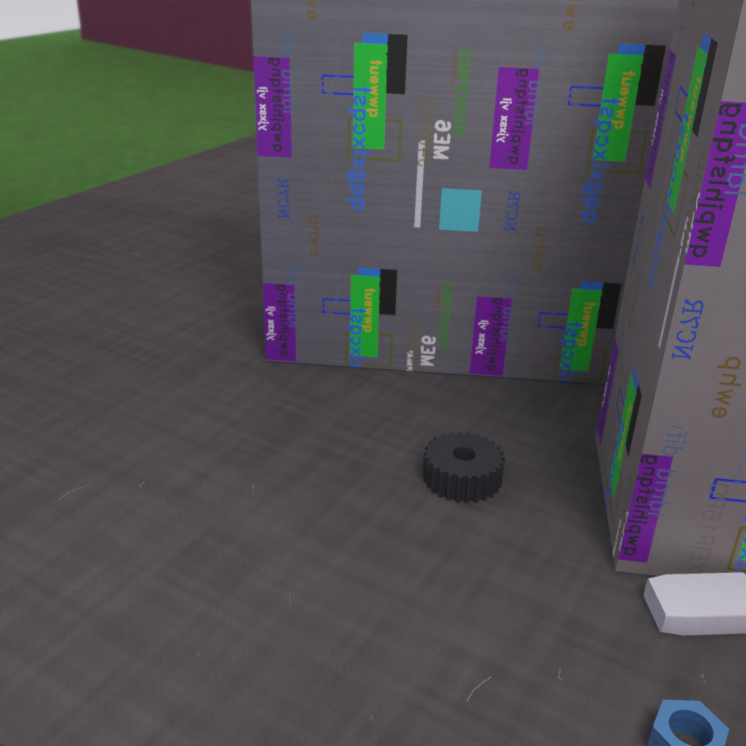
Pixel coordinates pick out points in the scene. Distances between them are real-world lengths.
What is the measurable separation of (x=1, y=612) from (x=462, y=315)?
0.204 metres

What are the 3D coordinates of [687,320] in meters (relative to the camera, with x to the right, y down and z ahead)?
(0.082, -0.014, 0.220)

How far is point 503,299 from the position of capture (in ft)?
1.144

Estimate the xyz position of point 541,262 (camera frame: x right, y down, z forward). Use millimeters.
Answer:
(67, -44, 339)

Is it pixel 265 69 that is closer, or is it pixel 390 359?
pixel 265 69

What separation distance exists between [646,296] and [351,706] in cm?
14.5

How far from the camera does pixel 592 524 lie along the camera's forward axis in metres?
0.285

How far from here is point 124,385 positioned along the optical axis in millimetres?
354

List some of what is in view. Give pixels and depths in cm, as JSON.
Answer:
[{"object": "gear", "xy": [463, 467], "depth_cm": 29.2}]

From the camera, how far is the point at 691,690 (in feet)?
0.742

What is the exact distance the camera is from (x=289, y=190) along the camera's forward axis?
33.4 centimetres

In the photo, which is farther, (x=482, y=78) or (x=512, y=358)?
(x=512, y=358)

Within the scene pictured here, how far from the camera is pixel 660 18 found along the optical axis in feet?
0.956

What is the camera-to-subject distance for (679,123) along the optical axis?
0.763 ft

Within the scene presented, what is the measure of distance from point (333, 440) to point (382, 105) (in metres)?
0.127

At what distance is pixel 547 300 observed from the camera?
1.138 ft

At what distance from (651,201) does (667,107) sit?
0.028 metres

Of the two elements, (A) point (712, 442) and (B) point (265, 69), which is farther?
(B) point (265, 69)
